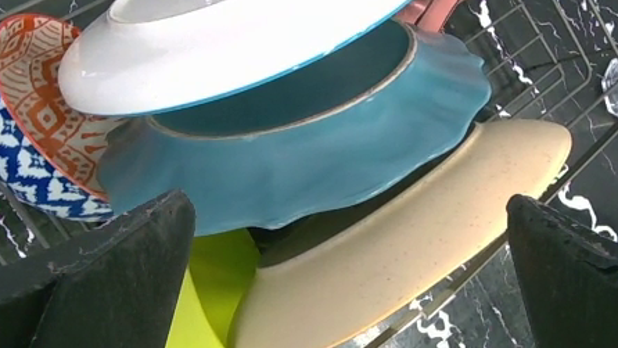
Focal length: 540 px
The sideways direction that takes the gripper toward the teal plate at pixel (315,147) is left.
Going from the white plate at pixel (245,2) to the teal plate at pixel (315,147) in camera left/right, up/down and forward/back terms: 2.7 centimetres to the right, 5.7 centimetres down and 0.3 centimetres forward.
